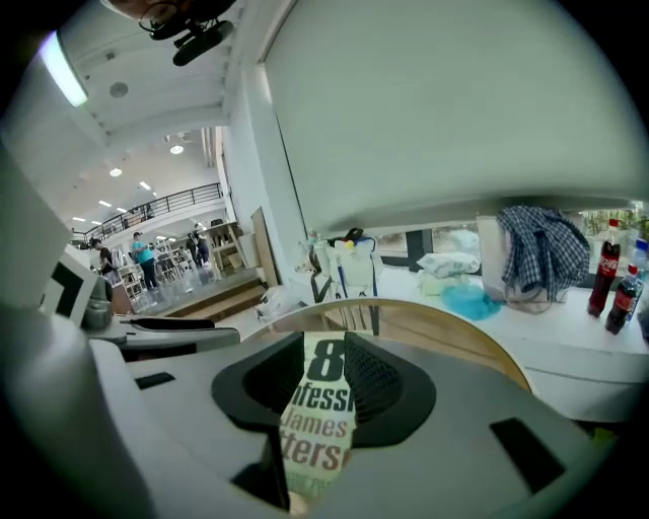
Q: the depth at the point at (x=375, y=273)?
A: 0.579 m, roughly.
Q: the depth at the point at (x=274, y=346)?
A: 0.080 m, roughly.
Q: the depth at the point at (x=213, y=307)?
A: 1.472 m, roughly.
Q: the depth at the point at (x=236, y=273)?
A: 2.260 m, roughly.
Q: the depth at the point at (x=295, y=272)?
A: 1.110 m, roughly.
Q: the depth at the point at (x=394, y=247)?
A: 0.855 m, roughly.
